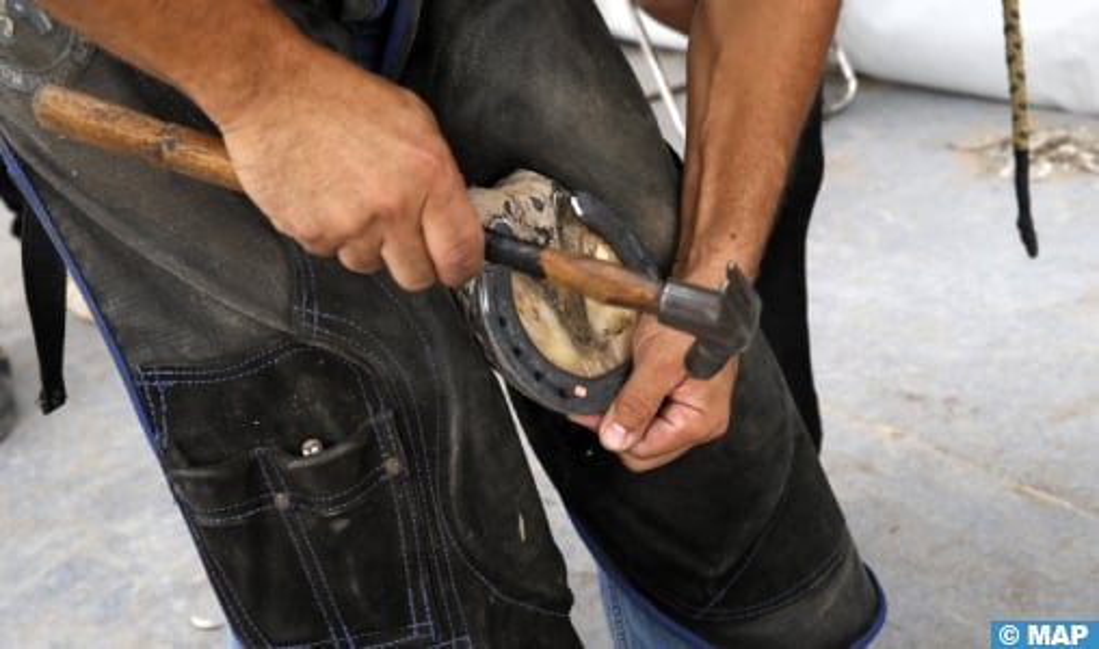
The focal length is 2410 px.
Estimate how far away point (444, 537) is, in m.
1.281
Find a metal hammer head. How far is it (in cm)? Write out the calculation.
Pixel: (712, 319)
Opposite edges: (684, 362), (747, 280)
Apparent size = sqrt((747 - 684)^2 + (362 - 280)^2) = 103 px
True size: about 4.8 cm
Distance = focal length * true size / apparent size = 2410 * 4.8 / 103 = 112.3 cm
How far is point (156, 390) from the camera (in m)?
1.229
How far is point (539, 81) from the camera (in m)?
1.334
